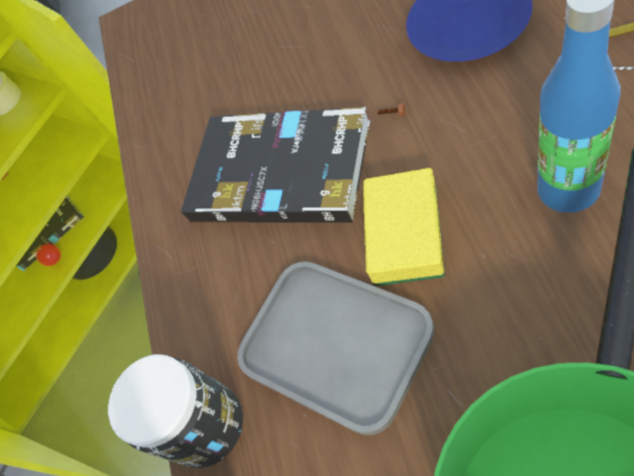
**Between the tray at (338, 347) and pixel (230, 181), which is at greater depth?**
Pixel (230, 181).

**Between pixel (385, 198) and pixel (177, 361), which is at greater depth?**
Pixel (385, 198).

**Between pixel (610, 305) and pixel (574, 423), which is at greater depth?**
Pixel (574, 423).

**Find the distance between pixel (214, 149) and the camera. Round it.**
29 in.

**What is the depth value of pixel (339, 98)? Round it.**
30 in.

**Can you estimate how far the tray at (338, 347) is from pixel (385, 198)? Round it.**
6 in.

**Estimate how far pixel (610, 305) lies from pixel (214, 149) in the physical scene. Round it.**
19 in.

